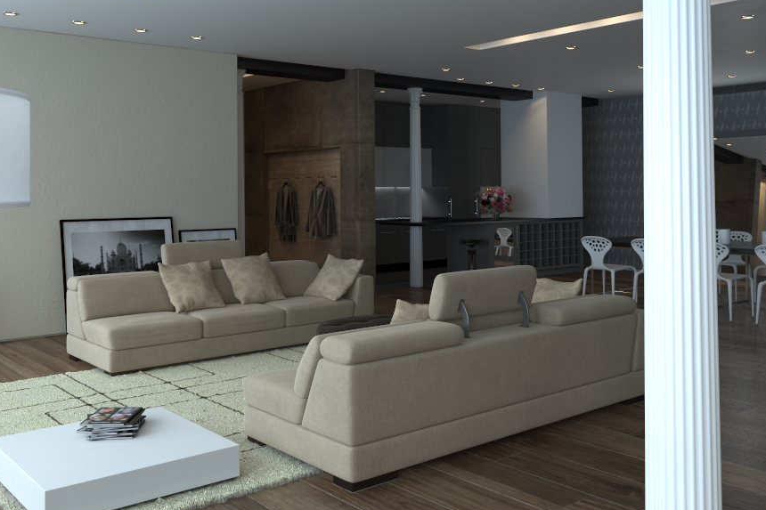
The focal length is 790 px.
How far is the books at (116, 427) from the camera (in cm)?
403.7
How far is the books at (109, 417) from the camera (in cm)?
403.8
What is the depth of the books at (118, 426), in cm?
403.7
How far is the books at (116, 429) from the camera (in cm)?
403.9
